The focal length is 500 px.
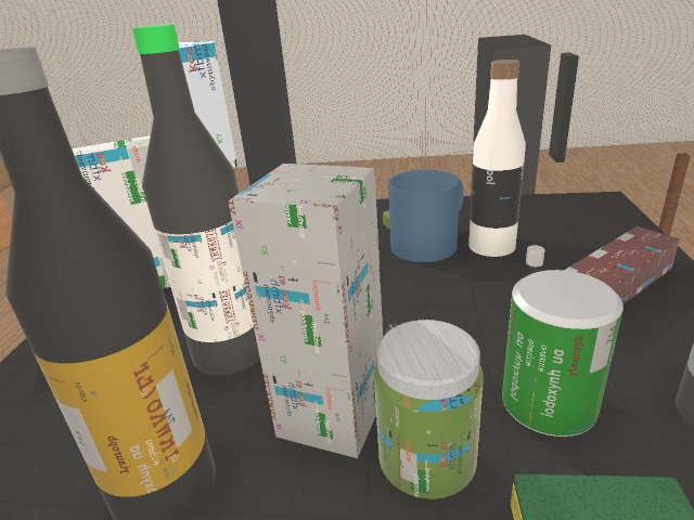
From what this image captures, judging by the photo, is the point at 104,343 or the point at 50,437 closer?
the point at 104,343

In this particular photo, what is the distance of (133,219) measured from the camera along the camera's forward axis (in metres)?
0.576

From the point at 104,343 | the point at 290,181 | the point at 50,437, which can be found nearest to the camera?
the point at 104,343

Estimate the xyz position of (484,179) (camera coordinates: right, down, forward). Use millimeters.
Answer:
(165, -97, 595)

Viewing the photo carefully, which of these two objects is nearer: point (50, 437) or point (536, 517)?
point (536, 517)

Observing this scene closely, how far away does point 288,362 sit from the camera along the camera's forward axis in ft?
1.159

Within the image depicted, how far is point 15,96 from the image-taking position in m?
0.224

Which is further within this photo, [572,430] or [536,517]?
[572,430]

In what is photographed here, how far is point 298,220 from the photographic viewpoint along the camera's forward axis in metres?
0.291

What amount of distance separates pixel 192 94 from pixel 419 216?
369mm

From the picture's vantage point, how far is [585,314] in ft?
1.095

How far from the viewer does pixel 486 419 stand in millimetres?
402

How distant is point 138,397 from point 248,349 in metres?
0.188

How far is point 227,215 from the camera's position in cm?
41.2

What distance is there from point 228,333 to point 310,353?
0.458 feet

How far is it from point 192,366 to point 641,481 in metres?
0.382

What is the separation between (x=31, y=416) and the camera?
1.456 feet

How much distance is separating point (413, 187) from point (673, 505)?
466 millimetres

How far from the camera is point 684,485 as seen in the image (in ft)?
1.109

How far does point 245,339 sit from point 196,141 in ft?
0.612

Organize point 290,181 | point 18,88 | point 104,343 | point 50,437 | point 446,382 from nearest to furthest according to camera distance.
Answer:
point 18,88
point 104,343
point 446,382
point 290,181
point 50,437

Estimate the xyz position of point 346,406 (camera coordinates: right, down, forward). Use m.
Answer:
(0.000, 0.105, 0.354)

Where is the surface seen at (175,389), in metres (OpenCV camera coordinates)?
(-0.107, 0.081, 0.310)
